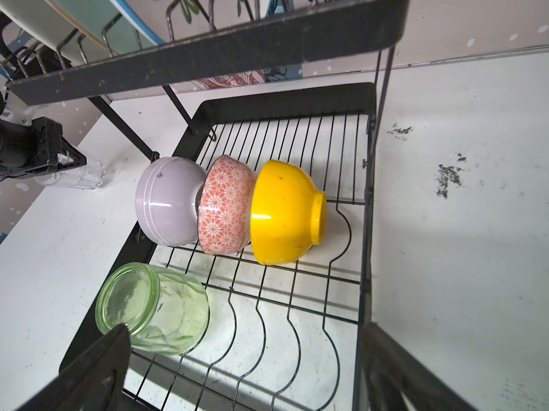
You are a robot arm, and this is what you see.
Would the green tumbler seen at <160, 309> have to move leftward in the picture to reach its centre?
A) yes B) no
B
Which direction in the picture, right or left, would the green tumbler seen at <160, 309> travel if it were pushed directly away from the gripper?
A) right B) left
B
